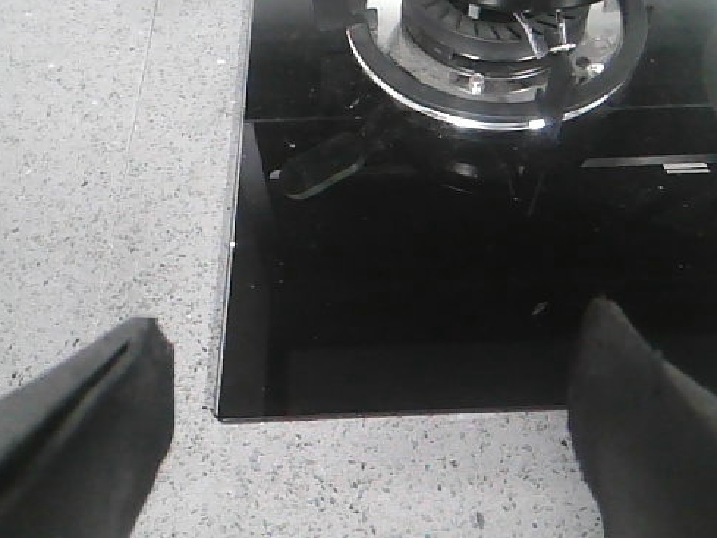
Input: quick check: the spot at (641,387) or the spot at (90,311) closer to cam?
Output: Pretty sure it's the spot at (641,387).
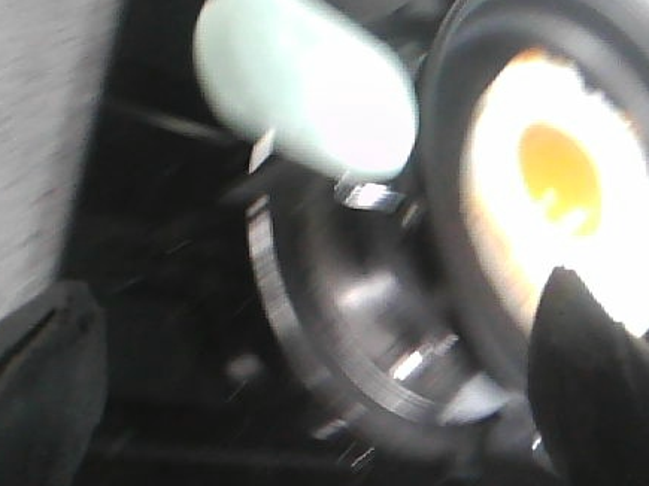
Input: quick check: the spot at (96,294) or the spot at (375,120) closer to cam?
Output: Pretty sure it's the spot at (375,120).
